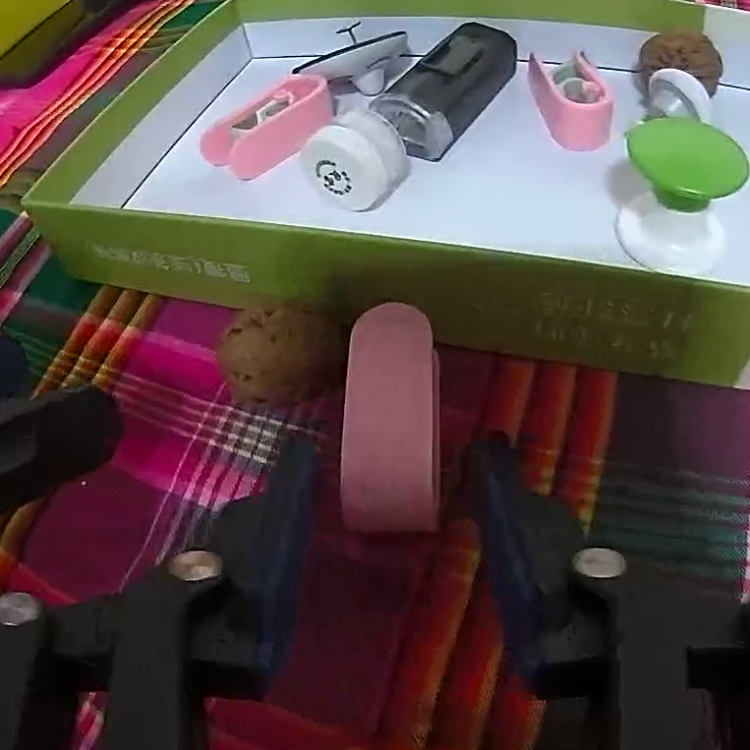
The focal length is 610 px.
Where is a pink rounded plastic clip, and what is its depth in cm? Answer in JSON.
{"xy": [389, 426], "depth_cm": 11.2}
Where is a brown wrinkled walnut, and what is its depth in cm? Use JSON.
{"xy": [281, 362], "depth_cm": 13.0}
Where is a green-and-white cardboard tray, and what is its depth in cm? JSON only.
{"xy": [414, 283], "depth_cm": 13.3}
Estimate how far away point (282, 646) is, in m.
0.072
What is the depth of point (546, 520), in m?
0.090
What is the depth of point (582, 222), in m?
0.169
